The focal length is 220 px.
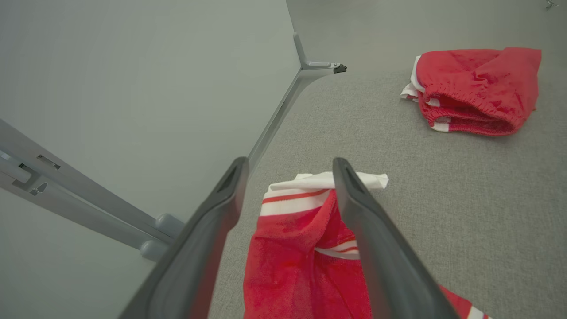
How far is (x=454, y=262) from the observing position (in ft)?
0.61

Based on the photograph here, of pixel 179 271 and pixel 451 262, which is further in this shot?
pixel 451 262

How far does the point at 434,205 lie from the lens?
22.1cm

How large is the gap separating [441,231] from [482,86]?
170mm

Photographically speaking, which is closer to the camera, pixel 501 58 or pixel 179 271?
pixel 179 271

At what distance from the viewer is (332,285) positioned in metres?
0.18

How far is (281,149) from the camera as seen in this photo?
332 mm

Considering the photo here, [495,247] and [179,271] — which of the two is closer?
[179,271]

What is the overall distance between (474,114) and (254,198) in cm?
27.5

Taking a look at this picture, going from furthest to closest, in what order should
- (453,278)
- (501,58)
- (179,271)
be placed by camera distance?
(501,58), (453,278), (179,271)

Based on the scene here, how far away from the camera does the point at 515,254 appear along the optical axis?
180mm

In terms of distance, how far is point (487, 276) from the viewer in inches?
6.80

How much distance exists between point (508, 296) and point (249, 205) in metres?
0.25

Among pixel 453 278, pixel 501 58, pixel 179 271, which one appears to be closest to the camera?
pixel 179 271

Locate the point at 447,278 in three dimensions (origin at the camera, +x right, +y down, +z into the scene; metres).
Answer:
(0.140, 0.105, 0.178)

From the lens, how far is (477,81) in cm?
23.9

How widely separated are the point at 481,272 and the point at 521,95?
0.19 m

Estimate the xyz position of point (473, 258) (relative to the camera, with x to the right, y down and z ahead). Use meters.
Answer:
(0.169, 0.092, 0.184)

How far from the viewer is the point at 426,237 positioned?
0.20 meters

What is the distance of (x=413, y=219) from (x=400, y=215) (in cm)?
1.2

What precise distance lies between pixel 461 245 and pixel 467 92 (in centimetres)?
16.4

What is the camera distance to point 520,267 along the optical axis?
0.566 ft

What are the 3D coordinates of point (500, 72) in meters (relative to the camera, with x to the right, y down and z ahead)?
(0.251, -0.095, 0.237)
